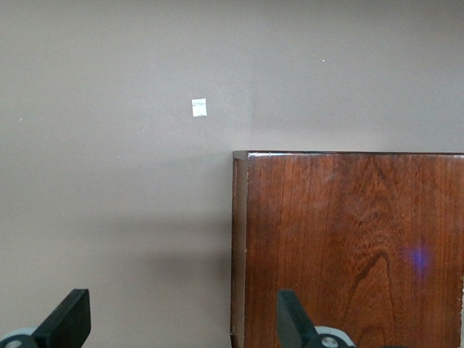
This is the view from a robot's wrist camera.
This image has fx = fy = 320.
left-right and up-down from the tool axis to the small white scrap near (198, 103) (centimeters)	0.0 to the right, 16.1 up
tool tip to the small white scrap near (198, 103) along axis (centimeters)	40.4
